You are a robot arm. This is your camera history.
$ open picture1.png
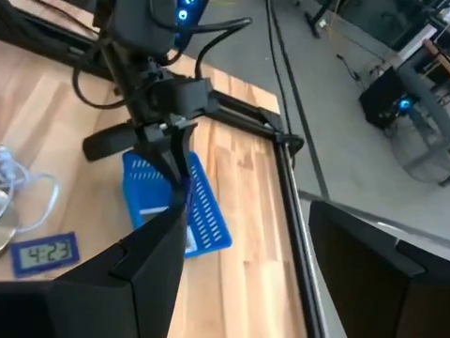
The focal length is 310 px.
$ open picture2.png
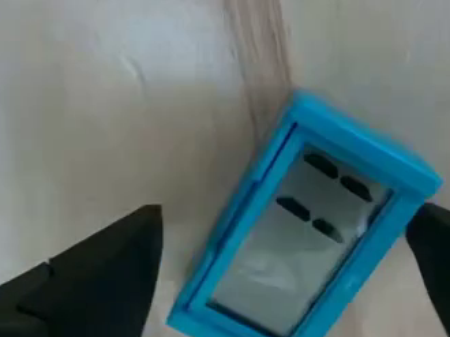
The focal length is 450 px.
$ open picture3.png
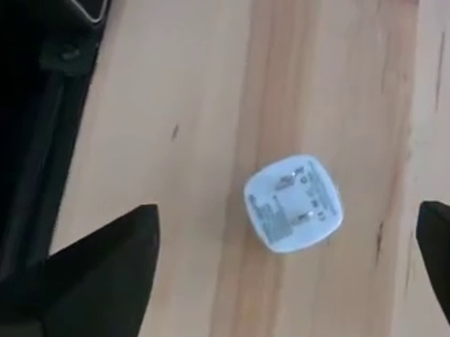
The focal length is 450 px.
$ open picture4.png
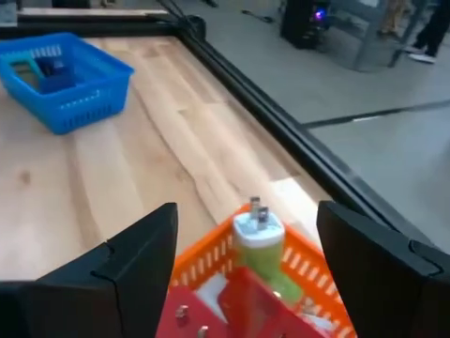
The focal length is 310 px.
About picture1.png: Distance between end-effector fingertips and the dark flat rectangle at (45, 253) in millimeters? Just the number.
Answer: 309
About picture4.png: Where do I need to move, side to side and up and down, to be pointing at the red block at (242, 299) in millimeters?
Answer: 3 left, then 68 down
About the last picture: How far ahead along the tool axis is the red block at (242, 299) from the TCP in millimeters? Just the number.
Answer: 33
